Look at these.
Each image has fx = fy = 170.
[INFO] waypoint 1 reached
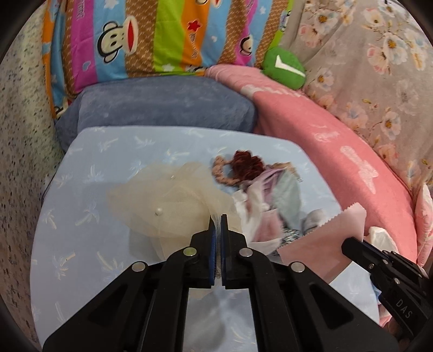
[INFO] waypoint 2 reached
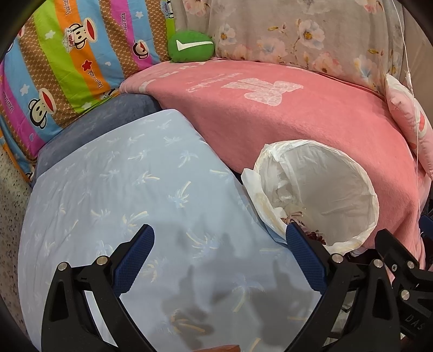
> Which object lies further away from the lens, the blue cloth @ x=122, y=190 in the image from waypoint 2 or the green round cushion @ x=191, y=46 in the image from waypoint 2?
The green round cushion is the farther one.
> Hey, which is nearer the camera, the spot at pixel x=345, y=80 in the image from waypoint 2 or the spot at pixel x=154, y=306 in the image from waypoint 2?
That would be the spot at pixel x=154, y=306 in the image from waypoint 2.
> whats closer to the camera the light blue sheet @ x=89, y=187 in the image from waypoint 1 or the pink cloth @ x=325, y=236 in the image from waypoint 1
The pink cloth, I think.
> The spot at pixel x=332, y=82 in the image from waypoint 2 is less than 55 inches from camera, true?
Yes
